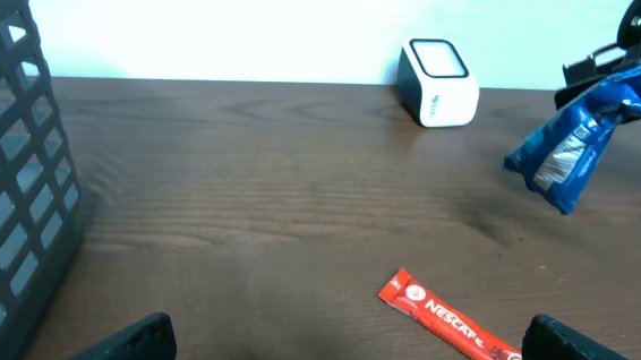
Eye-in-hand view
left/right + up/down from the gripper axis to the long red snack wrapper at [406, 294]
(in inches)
1.8 inches right / 4.5 inches down
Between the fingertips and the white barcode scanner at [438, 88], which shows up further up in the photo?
The white barcode scanner at [438, 88]
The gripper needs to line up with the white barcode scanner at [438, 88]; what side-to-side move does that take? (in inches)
4.7 inches right
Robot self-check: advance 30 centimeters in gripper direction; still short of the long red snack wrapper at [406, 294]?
Nope
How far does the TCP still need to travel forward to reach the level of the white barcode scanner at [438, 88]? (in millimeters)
429 millimeters
